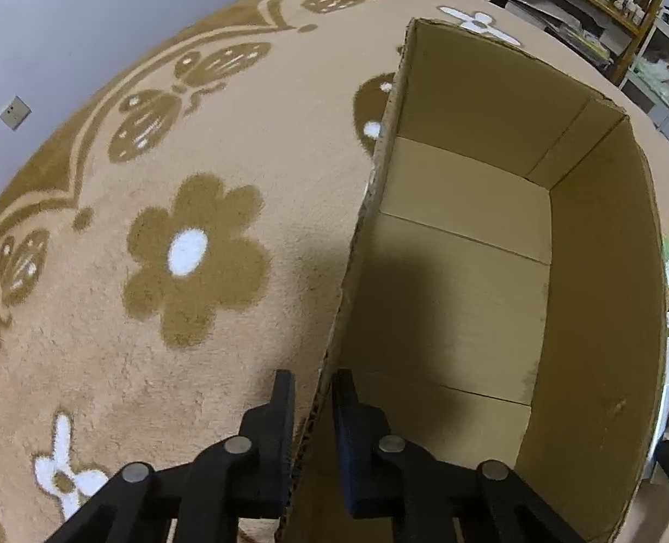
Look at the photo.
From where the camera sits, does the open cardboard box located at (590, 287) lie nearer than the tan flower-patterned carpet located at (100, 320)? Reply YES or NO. YES
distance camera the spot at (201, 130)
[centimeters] 24.9 cm
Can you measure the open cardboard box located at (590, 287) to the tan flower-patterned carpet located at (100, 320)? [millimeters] 323 mm
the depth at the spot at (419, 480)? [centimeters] 6.1 cm
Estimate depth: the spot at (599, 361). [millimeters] 133 mm
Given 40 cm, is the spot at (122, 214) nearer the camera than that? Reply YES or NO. YES
